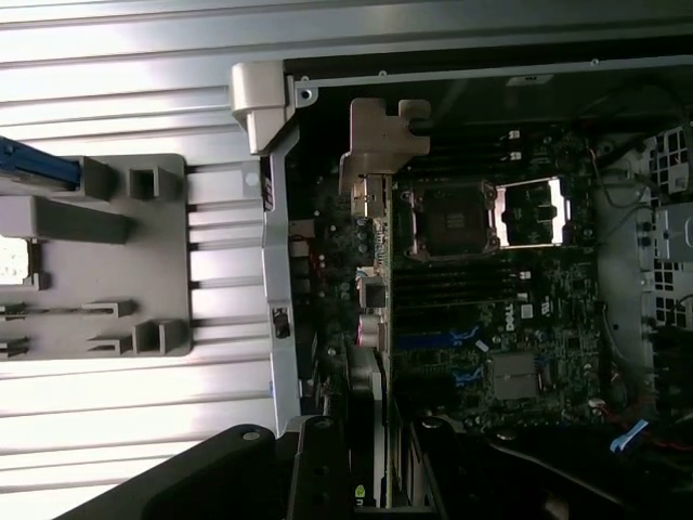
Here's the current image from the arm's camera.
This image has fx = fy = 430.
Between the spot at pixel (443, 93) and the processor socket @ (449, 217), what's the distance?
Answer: 13.2 cm
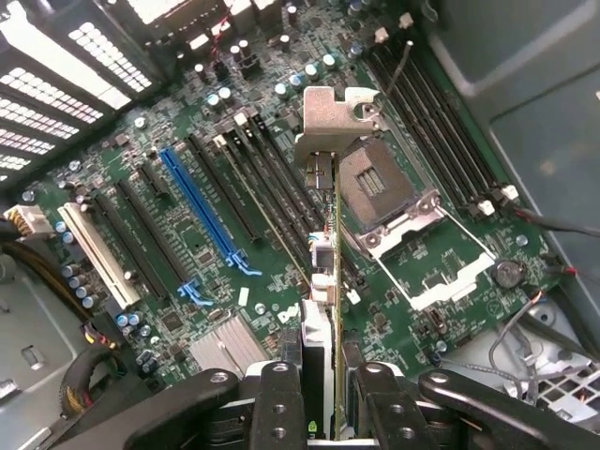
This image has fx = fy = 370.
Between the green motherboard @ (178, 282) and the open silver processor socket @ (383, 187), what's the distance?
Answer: 16.7 cm
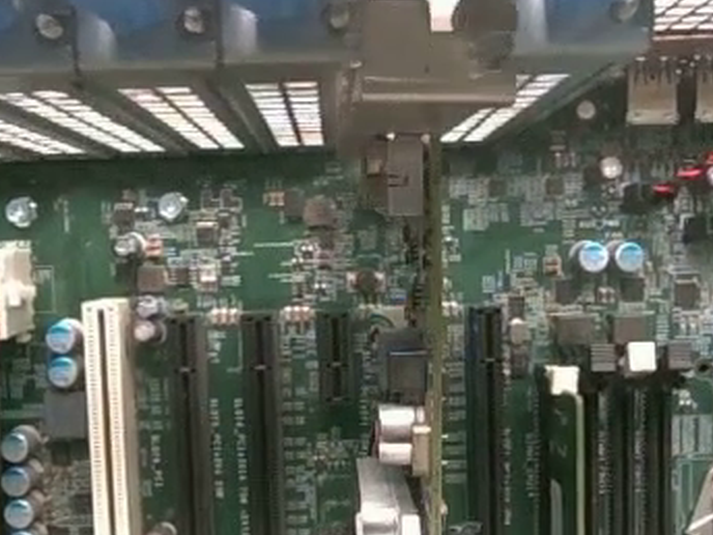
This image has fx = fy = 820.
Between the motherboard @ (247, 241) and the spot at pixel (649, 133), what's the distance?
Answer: 11.4 cm
